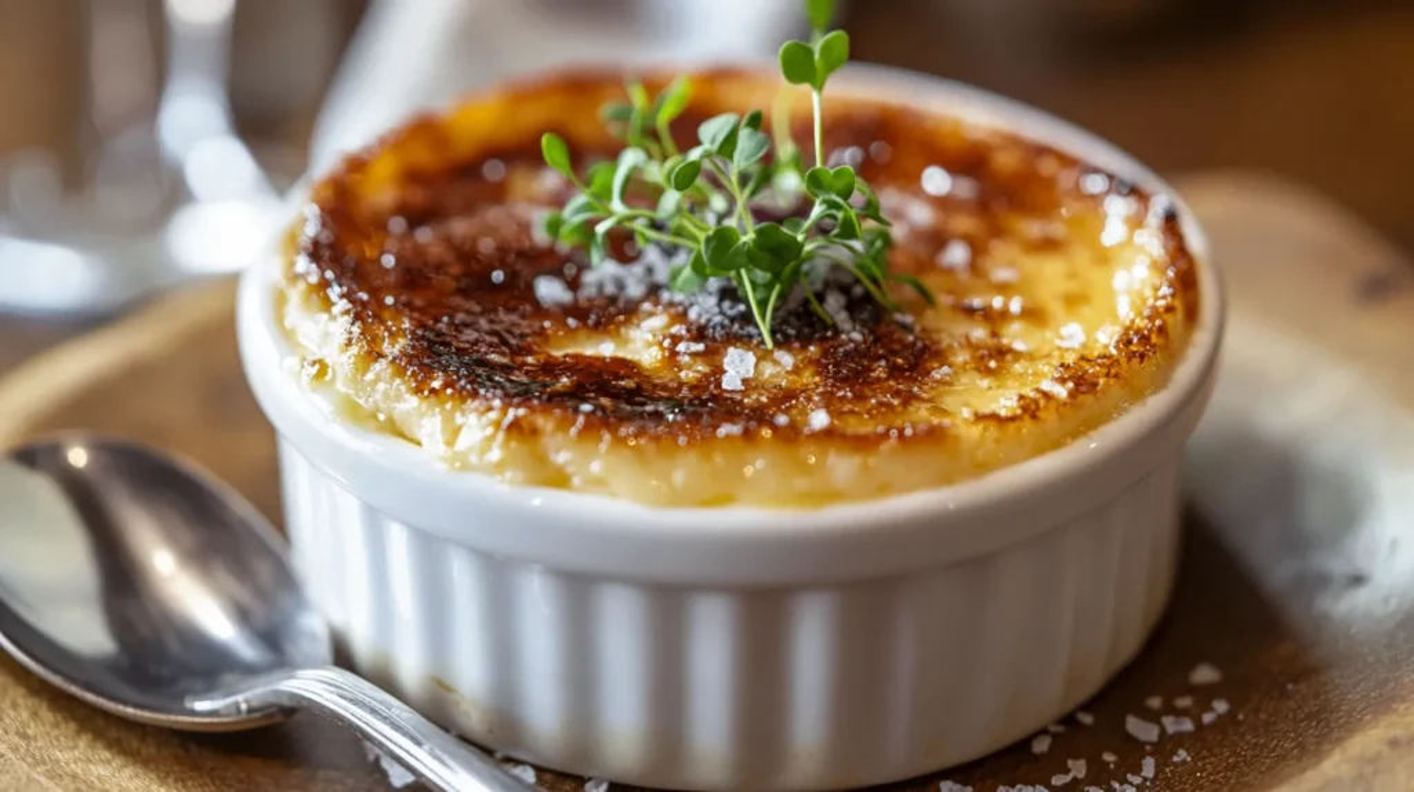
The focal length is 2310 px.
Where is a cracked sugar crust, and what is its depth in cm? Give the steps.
Position in the image: (678, 369)
Edges: (282, 298), (1186, 319)
Span in pixels = √((1186 − 282)² + (319 − 298)²) = 904 px
Actual span ≈ 9.2 cm
Depth = focal length × actual span / span in pixels = 2310 × 9.2 / 904 = 23.5 cm
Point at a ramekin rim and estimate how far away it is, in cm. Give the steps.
Position in the image: (833, 513)
Edges: (316, 465), (1222, 316)
Span in pixels = √((1222 − 316)² + (465 − 316)²) = 918 px
Actual span ≈ 8.6 cm
Depth = focal length × actual span / span in pixels = 2310 × 8.6 / 918 = 21.6 cm
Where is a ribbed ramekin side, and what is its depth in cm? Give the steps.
Position in the image: (742, 645)
Edges: (345, 645), (1130, 651)
Span in pixels = √((1130 − 345)² + (651 − 645)²) = 785 px
Actual span ≈ 7.5 cm
Depth = focal length × actual span / span in pixels = 2310 × 7.5 / 785 = 22.1 cm
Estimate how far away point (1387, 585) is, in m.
0.245
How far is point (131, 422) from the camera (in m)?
0.280
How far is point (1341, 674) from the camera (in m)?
0.234
